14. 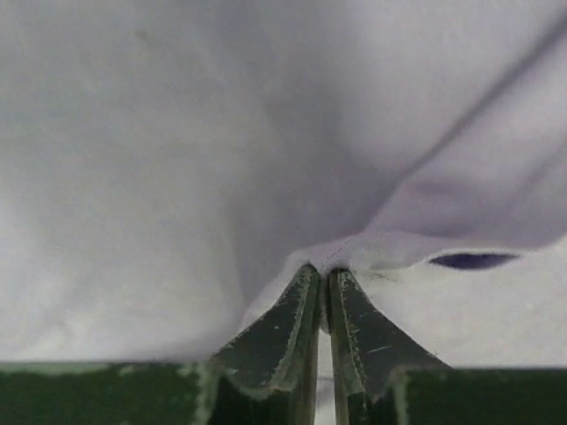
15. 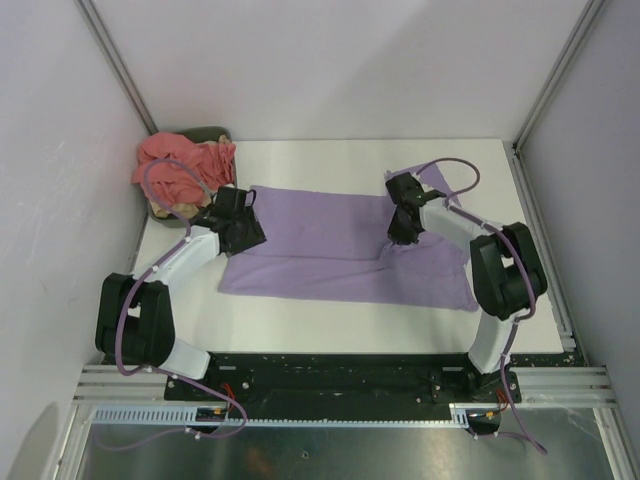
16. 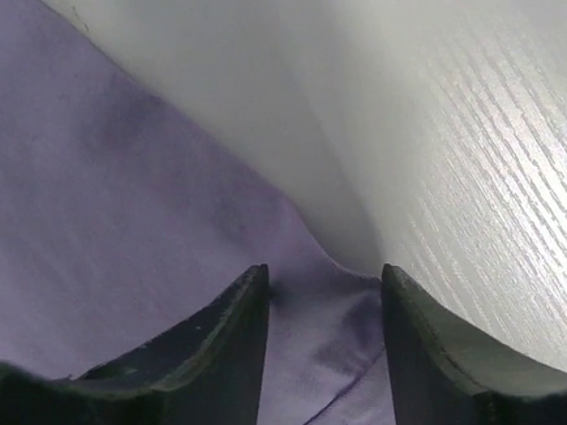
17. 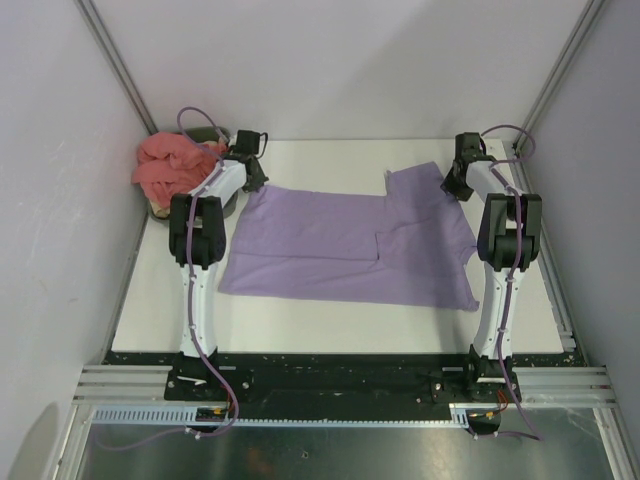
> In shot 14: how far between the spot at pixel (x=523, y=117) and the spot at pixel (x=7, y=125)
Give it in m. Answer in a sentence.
Taking depth into account, the spot at pixel (x=523, y=117) and the spot at pixel (x=7, y=125) are 0.171 m apart.
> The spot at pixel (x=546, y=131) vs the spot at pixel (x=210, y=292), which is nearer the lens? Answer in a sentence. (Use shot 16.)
Of the spot at pixel (x=546, y=131) and the spot at pixel (x=210, y=292), the lower depth value goes to the spot at pixel (x=546, y=131).
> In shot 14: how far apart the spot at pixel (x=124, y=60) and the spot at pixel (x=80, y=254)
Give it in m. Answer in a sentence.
The straight-line distance between the spot at pixel (x=124, y=60) and the spot at pixel (x=80, y=254) is 0.079 m.
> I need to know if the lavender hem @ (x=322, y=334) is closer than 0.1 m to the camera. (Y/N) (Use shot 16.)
N
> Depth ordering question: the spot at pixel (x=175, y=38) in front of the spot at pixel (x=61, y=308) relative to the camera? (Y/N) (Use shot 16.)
Y
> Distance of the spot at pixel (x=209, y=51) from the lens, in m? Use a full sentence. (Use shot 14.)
The distance from the camera to the spot at pixel (x=209, y=51) comes out to 0.158 m.
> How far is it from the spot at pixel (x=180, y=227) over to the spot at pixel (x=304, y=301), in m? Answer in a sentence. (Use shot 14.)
Measured in 3D, the distance from the spot at pixel (x=180, y=227) to the spot at pixel (x=304, y=301) is 0.086 m.
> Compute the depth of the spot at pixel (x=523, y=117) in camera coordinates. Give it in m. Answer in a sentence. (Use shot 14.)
The image puts the spot at pixel (x=523, y=117) at a depth of 0.144 m.
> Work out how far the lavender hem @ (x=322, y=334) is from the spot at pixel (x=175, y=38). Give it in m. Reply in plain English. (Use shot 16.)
Straight-line distance, the lavender hem @ (x=322, y=334) to the spot at pixel (x=175, y=38): 0.098 m.
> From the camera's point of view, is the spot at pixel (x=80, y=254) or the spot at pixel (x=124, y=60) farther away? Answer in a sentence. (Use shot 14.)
Checking the spot at pixel (x=124, y=60) against the spot at pixel (x=80, y=254), the farther from the camera turns out to be the spot at pixel (x=80, y=254).
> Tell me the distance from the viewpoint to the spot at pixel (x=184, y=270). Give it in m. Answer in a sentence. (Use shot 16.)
In camera coordinates, the spot at pixel (x=184, y=270) has a depth of 0.164 m.
